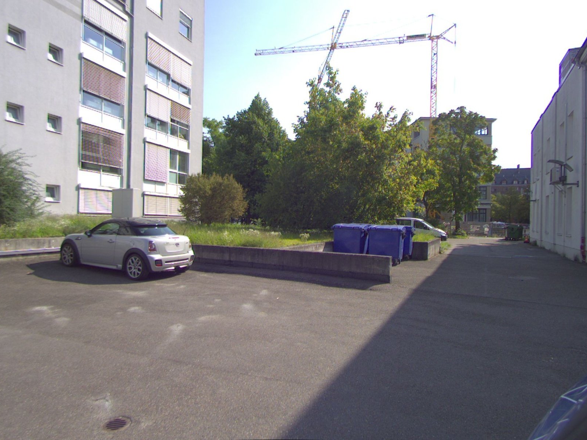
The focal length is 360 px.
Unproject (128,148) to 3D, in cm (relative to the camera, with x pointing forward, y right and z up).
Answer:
(2019, -933, 388)

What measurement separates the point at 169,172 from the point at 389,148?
13.8 metres

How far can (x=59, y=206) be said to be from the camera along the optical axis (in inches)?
645

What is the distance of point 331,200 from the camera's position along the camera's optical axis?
18.3m

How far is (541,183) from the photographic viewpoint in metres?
26.8

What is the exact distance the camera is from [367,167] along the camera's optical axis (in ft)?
59.3

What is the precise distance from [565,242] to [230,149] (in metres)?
26.5

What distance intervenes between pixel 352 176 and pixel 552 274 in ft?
28.4

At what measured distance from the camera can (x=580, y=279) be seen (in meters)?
10.5

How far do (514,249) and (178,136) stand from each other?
2196 centimetres

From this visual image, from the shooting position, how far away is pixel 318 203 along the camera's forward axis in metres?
17.8

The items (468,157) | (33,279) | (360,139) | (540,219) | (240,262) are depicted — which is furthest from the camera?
(468,157)

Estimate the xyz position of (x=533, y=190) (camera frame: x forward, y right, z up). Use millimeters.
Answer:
(29645, 19090, 2246)

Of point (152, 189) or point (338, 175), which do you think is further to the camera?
point (152, 189)

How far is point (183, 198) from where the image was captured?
2029 centimetres

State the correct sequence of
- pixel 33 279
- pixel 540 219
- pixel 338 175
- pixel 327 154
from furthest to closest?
pixel 540 219, pixel 327 154, pixel 338 175, pixel 33 279

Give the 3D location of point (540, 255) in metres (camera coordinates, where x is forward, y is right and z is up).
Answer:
(18.55, 12.25, -1.67)

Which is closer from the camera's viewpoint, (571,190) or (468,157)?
(571,190)

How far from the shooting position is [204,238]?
36.8 feet

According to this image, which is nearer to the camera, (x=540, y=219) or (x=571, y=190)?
(x=571, y=190)

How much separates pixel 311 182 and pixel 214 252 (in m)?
8.51

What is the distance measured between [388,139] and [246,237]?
9.96 metres

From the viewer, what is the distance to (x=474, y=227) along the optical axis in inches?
2002
